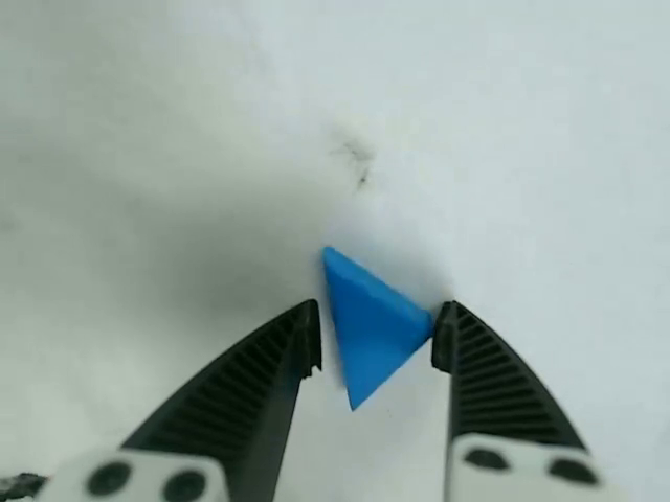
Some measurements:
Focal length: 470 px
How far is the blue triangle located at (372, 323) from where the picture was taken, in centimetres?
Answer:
about 13.1 centimeters
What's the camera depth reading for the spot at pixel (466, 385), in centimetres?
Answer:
about 9.6 centimeters
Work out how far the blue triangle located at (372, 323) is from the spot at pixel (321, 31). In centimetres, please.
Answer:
about 7.5 centimeters
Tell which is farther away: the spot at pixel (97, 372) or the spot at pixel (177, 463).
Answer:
the spot at pixel (97, 372)
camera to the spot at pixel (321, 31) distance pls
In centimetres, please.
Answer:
about 10.8 centimeters
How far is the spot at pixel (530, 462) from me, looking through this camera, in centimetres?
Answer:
about 7.5 centimeters
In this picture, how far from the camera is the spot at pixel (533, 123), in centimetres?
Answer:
about 11.6 centimeters
